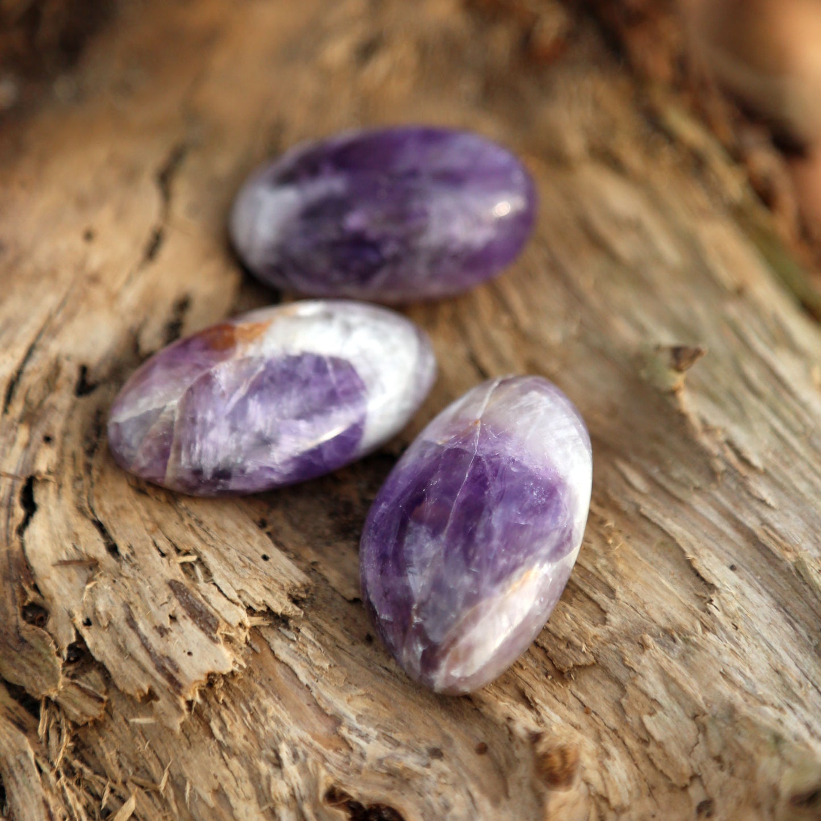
[request] What's the camera depth reading for the oval gemstone at column 271, row 398?
[reply] 14.0 cm
[request] Does the spot at pixel column 545, row 572 lie beyond 19 cm of the camera? Reply YES or NO.
[reply] NO
[request] If you stretched a string from the spot at pixel column 545, row 572 straight to the oval gemstone at column 271, row 398, how long would it be?
[reply] 3.8 cm
[request] Estimate the distance from the camera to the spot at pixel column 492, row 466.
[reply] 13.1 cm
[request] The spot at pixel column 112, row 537 — depth?
[reply] 13.8 cm
[request] What's the distance to the spot at pixel column 559, row 195 from the camera position?
[reply] 18.6 cm
